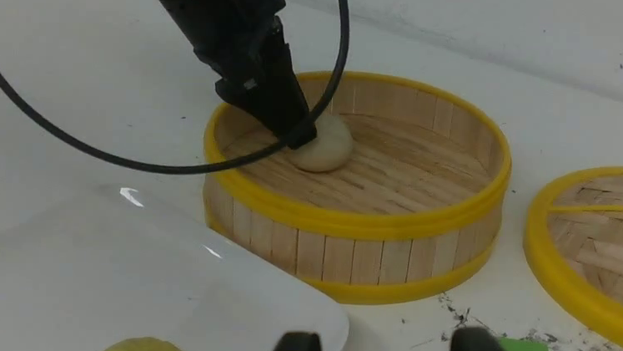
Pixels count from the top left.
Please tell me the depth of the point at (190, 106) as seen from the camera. 28.2 inches
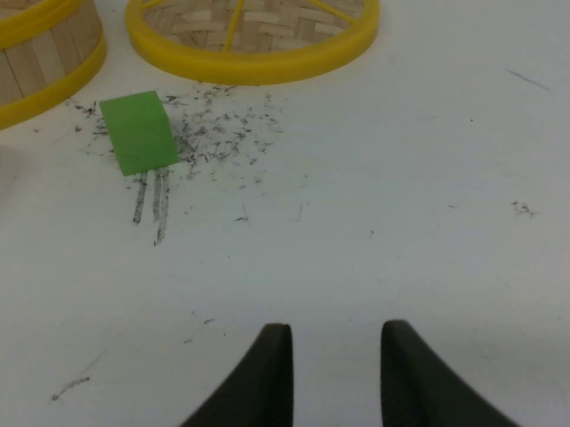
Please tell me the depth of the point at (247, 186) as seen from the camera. 12.9 inches
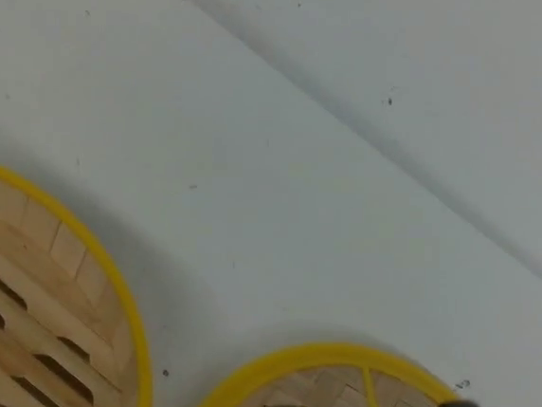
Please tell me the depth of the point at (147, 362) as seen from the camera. 15.2 inches
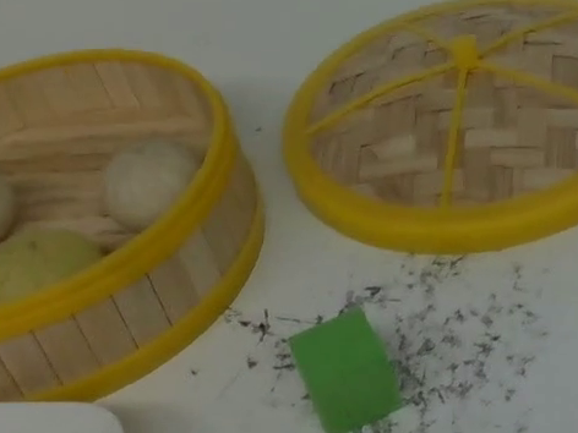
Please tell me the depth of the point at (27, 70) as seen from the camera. 26.4 inches
